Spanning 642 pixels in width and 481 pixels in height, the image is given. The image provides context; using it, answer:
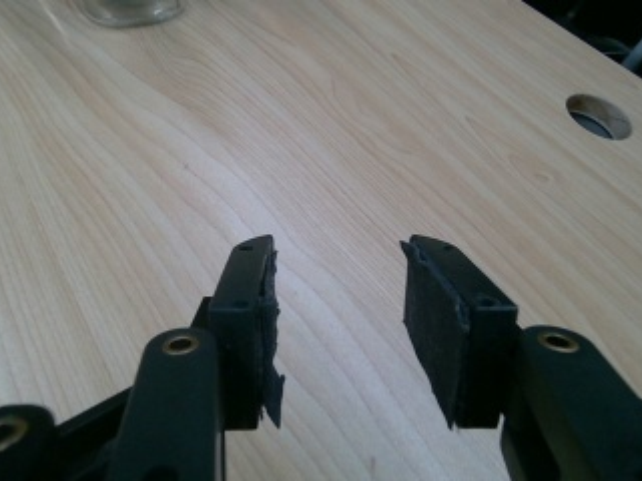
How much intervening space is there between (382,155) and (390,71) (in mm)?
88

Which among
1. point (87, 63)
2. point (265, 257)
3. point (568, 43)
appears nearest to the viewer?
point (265, 257)

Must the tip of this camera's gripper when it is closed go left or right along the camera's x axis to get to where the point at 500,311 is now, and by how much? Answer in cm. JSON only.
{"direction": "right", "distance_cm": 2.5}

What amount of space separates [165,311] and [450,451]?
132mm

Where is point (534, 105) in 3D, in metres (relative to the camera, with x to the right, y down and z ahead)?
(0.155, -0.099, 0.322)

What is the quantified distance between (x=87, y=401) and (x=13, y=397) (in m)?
0.03

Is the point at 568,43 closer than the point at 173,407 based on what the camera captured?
No

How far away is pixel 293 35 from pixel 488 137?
157mm

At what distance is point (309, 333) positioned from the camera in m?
0.19

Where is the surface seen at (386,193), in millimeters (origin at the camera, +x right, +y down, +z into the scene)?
(37, -27, 248)

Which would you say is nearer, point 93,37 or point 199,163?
point 199,163

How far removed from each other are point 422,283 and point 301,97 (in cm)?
21.6

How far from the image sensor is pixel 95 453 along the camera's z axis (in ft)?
0.20

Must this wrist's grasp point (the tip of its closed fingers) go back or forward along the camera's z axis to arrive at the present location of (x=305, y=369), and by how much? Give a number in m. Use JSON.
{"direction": "forward", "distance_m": 0.072}

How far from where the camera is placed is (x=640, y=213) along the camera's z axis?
0.28m

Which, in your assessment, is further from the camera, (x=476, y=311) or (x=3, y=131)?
(x=3, y=131)

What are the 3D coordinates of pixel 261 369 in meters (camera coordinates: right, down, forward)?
(-0.011, 0.023, 0.077)

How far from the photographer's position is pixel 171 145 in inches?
9.40

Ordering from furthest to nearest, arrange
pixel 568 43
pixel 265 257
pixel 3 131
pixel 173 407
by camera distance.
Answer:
pixel 568 43 → pixel 3 131 → pixel 265 257 → pixel 173 407

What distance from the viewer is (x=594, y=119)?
33.1 centimetres

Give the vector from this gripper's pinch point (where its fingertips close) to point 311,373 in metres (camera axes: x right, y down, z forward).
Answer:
(-0.008, 0.050, 0.071)

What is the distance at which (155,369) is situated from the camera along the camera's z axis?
63 mm

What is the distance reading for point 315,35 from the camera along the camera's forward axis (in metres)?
0.32

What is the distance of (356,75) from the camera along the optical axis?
0.30 meters

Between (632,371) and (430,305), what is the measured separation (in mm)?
184

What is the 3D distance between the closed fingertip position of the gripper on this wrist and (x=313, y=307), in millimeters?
92

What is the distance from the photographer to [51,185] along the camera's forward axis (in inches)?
8.29
